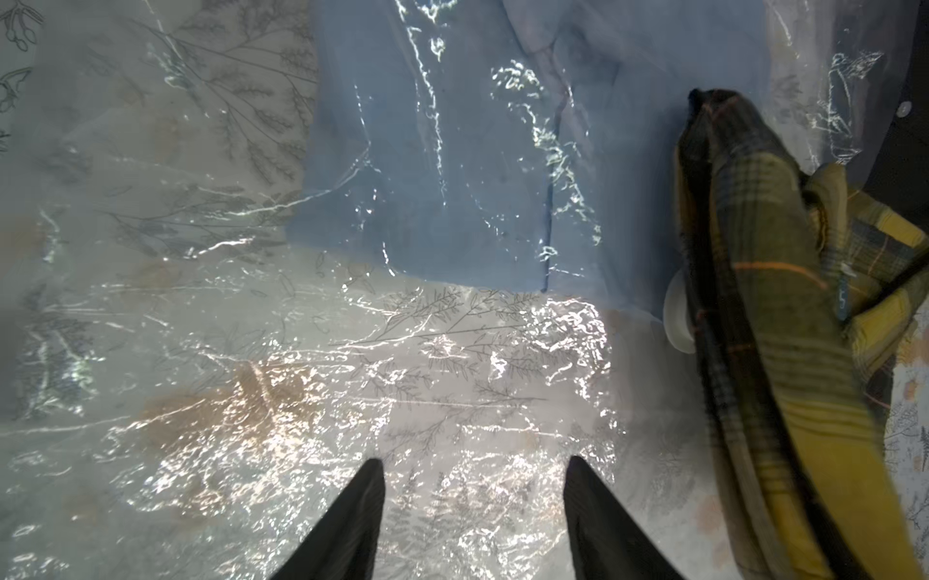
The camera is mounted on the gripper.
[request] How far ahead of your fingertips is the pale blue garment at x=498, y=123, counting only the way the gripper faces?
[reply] Approximately 5.9 in.
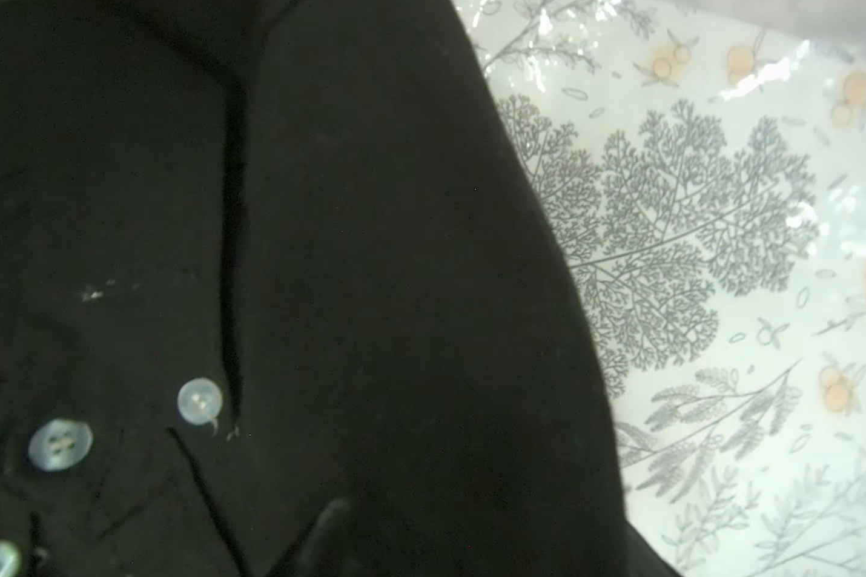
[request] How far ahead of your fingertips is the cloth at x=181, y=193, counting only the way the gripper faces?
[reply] Approximately 1.9 in.
